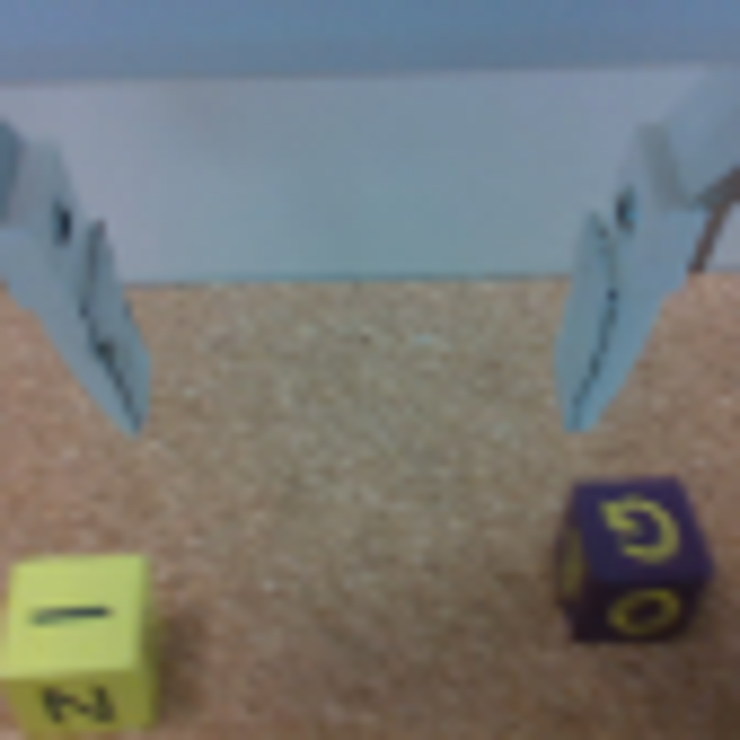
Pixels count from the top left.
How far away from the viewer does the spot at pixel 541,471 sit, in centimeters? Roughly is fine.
32 centimeters
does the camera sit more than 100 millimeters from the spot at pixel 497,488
yes
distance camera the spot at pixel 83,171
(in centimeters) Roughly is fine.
37 centimeters
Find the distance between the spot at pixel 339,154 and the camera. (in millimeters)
372 millimeters
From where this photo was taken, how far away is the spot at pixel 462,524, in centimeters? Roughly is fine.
31 centimeters
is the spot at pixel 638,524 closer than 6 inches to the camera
no
